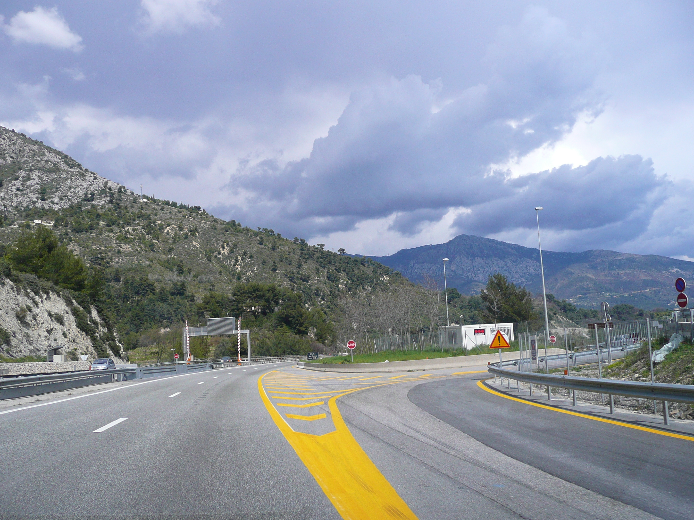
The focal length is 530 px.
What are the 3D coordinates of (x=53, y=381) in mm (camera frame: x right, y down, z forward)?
(-11076, 4608, 19963)

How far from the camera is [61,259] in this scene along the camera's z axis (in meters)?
62.2

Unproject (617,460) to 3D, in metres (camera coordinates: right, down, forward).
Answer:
(3.42, 2.53, 6.70)

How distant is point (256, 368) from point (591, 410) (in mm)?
43222

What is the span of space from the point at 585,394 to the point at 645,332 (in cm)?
545

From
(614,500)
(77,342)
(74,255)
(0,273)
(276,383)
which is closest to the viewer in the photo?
(614,500)

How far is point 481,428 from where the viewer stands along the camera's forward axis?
942 cm

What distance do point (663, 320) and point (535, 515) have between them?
17.1m

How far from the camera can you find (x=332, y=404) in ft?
46.4

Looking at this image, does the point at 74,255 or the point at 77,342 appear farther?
the point at 74,255

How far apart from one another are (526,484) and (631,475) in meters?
1.32

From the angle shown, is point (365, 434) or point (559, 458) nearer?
point (559, 458)

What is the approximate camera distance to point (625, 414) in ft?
37.0

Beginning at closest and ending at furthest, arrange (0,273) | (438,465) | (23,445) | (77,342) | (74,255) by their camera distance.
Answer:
(438,465) < (23,445) < (0,273) < (77,342) < (74,255)

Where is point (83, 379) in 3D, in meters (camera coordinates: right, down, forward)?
(-11.53, 5.25, 23.18)

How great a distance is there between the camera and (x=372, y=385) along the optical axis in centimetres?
2167

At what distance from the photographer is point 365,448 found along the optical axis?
7.81 metres

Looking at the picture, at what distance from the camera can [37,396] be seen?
17.8 metres

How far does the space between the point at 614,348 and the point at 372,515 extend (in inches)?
918

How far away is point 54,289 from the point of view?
54.1 m

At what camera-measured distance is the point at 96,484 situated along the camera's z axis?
5.72 meters

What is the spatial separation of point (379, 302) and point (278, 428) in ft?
199

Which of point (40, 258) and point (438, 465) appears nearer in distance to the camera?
point (438, 465)
